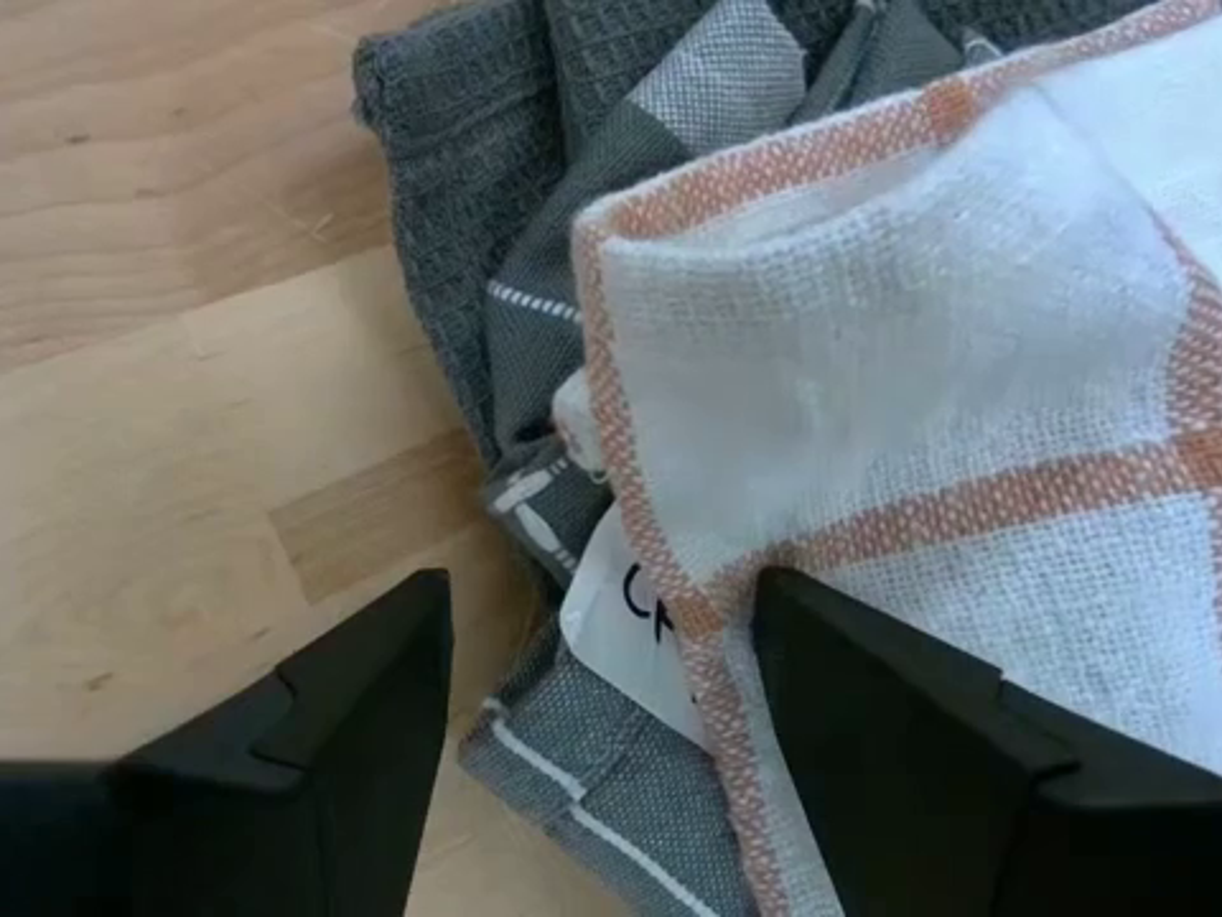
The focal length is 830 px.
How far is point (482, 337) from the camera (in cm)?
11.8
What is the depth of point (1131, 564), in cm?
9.5
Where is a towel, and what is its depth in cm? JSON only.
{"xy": [948, 309], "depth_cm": 9.0}
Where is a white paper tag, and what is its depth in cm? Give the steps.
Position in the image: (619, 635)
Edge pixels: (581, 661), (671, 619)
Size in pixels = √((671 - 581)² + (661 - 619)²) = 99 px
Real size ≈ 1.3 cm
Distance from the camera = focal length · real size / size in pixels = 830 · 1.3 / 99 = 10.9 cm
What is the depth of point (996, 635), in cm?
9.7
